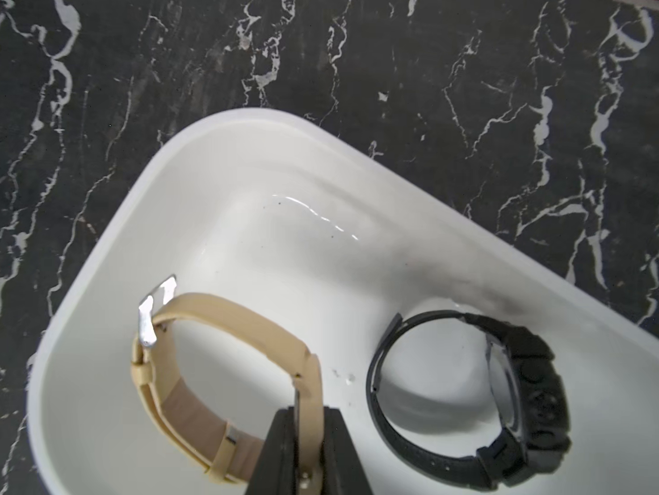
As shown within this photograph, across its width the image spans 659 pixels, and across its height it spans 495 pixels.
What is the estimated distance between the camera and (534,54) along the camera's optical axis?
197 millimetres

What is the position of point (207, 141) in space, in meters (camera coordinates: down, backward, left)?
(-0.041, -0.122, 0.051)

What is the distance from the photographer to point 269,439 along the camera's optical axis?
7.0 cm

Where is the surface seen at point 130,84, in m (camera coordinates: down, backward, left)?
(-0.098, -0.188, 0.129)

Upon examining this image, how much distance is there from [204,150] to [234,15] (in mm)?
125

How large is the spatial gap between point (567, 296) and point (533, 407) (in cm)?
4.6

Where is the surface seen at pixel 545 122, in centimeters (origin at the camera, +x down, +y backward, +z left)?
(-7.1, -19.3, -13.2)

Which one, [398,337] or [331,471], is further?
[398,337]

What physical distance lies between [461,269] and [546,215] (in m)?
0.076

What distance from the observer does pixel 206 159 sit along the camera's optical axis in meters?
0.129

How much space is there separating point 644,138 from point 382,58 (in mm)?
165

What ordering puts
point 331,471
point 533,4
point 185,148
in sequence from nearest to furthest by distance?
point 331,471
point 185,148
point 533,4

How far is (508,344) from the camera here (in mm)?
137

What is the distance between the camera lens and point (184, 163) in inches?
4.77

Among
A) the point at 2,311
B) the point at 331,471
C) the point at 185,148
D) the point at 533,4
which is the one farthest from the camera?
the point at 533,4

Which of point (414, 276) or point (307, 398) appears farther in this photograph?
point (414, 276)

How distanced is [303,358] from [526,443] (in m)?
0.111

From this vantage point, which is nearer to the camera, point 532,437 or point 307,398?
point 307,398

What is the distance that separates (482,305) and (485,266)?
39mm

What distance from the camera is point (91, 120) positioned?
0.185 metres

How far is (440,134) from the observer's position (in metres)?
0.191

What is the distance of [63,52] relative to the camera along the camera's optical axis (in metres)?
0.188

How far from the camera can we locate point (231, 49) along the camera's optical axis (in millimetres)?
192
